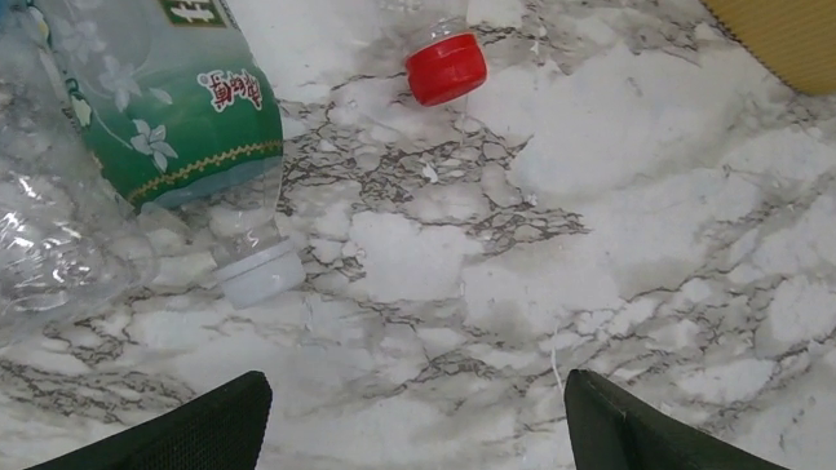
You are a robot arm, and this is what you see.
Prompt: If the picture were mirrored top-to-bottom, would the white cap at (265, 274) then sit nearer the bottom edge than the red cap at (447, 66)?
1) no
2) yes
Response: 1

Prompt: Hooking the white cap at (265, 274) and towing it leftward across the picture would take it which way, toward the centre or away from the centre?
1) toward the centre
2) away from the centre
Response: 2

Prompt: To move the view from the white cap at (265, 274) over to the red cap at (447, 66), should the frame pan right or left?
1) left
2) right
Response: 2

